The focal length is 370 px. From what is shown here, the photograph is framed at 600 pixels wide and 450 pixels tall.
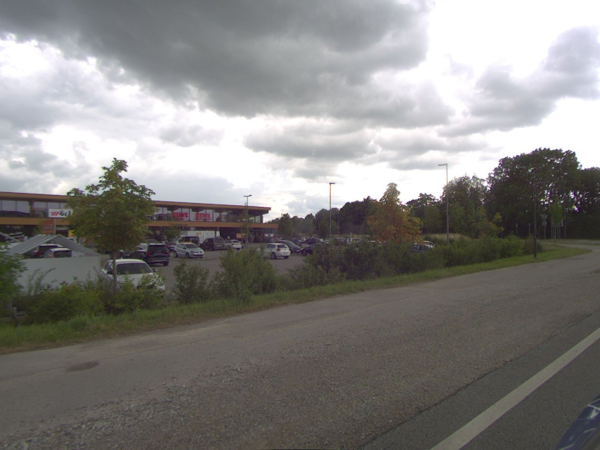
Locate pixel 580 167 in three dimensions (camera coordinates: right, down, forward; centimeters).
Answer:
(5029, -996, 6657)

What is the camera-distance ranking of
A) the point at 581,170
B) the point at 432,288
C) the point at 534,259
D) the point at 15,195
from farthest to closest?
the point at 581,170 > the point at 15,195 > the point at 534,259 > the point at 432,288

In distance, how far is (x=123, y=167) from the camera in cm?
1166

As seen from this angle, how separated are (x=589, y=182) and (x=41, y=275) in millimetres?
83900

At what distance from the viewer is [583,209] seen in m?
77.6

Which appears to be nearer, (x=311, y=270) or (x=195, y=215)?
(x=311, y=270)

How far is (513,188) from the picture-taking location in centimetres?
6702

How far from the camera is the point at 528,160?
6861 cm

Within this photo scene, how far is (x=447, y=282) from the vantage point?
37.2 feet

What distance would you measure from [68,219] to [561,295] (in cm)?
1314

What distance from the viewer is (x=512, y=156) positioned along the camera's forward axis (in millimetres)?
71823

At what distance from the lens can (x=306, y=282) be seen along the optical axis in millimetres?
13847

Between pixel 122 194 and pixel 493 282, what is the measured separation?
37.3 ft

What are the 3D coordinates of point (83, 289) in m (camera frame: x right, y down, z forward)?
(-5.67, 1.62, 9.76)

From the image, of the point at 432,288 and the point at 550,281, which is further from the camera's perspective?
the point at 550,281

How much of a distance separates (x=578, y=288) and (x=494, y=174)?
74643 millimetres

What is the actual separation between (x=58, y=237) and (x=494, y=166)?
7759 centimetres

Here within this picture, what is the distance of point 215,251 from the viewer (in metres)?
47.9

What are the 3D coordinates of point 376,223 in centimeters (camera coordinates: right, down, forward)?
(419, -8, 2040)

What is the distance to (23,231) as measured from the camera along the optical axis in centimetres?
5314

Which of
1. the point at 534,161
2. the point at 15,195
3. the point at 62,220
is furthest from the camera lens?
the point at 534,161

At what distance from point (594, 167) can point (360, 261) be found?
7635cm

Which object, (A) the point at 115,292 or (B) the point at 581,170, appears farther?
(B) the point at 581,170
